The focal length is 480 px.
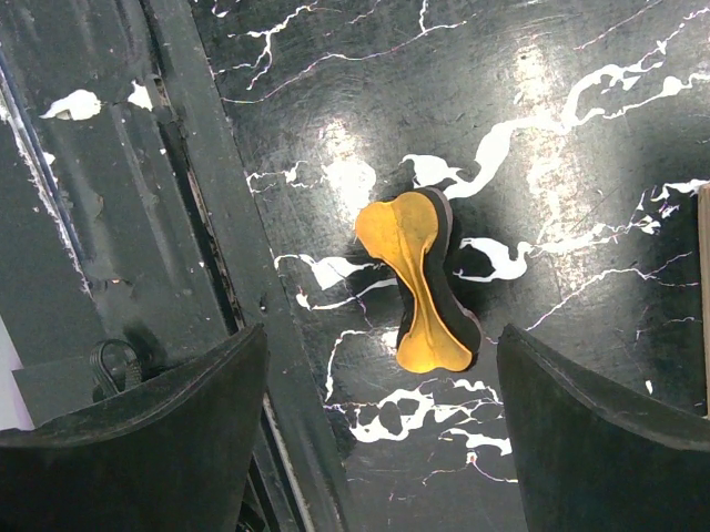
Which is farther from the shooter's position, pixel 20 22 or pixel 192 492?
pixel 20 22

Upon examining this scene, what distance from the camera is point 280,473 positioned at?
25.7 centimetres

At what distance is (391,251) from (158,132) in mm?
122

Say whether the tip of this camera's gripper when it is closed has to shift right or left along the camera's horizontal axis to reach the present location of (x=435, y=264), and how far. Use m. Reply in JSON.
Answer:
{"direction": "right", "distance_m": 0.029}

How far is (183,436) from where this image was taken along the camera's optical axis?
0.087 meters

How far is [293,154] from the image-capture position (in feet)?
0.693

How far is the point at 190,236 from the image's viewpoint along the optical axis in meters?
0.233

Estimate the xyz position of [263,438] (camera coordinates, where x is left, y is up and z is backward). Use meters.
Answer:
(0.047, -0.090, -0.252)

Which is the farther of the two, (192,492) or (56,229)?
(56,229)

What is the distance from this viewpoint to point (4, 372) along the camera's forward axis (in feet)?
0.884

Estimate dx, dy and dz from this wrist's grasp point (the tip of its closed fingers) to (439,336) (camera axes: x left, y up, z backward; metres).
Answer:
(-0.030, -0.008, -0.037)

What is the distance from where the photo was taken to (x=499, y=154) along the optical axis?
7.61 inches

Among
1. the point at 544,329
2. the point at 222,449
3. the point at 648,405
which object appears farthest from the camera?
the point at 544,329

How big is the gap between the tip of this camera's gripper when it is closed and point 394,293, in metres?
0.069

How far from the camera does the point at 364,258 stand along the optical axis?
0.705ft

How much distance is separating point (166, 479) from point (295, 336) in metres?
0.151

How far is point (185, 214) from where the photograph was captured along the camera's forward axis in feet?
0.756

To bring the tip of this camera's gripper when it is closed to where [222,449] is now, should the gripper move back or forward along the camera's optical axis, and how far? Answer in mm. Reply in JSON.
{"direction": "back", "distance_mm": 43}

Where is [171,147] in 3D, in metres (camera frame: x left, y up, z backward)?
(0.083, 0.054, -0.225)

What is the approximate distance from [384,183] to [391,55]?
0.051 metres

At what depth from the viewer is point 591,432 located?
0.076 m

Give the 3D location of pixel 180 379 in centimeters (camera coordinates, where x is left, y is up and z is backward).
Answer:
(3.5, -2.3, -9.9)

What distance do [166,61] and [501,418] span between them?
22.0 cm

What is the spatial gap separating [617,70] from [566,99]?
0.021 meters

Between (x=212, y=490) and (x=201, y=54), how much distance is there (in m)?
0.179

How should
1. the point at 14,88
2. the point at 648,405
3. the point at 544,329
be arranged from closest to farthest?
the point at 648,405
the point at 544,329
the point at 14,88

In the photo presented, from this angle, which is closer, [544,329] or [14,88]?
[544,329]
